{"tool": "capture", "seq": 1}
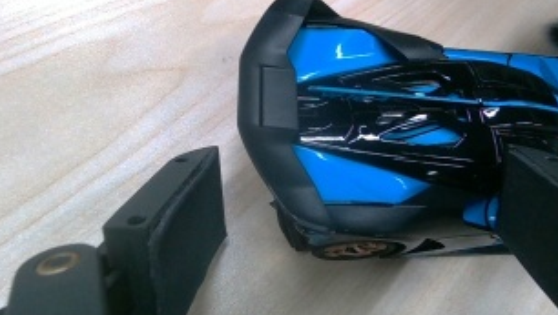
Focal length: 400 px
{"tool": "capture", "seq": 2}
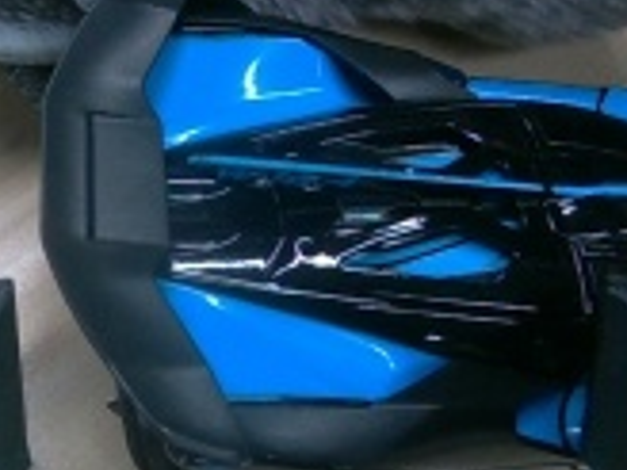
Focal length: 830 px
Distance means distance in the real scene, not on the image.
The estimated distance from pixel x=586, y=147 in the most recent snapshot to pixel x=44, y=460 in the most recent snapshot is 3.1 inches.
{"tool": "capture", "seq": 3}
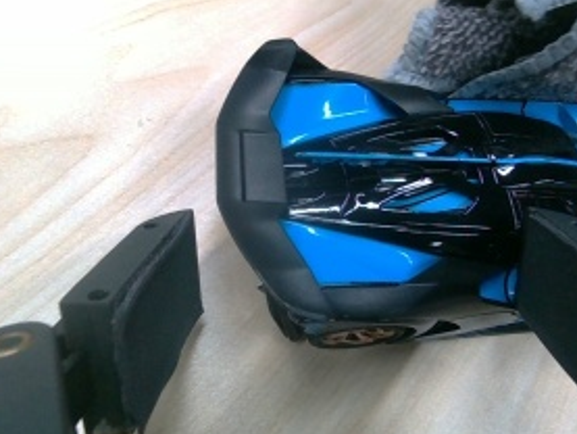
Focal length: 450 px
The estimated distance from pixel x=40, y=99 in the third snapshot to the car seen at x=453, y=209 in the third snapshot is 4.4 inches.
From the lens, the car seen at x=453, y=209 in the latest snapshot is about 3.4 inches away.
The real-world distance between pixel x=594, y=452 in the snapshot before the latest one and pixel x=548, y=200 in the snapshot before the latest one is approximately 1.1 inches.
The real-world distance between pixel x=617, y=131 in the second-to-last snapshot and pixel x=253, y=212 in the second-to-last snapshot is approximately 1.9 inches.
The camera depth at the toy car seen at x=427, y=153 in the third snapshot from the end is 3.3 inches.
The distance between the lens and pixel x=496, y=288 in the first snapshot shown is 4.6 inches.
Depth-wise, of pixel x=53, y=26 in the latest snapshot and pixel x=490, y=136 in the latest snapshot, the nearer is pixel x=490, y=136 in the latest snapshot.
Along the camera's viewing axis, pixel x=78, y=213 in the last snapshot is 4.5 inches out.
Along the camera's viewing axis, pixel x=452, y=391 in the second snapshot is 3.4 inches out.
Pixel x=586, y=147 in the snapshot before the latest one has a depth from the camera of 4.0 inches.
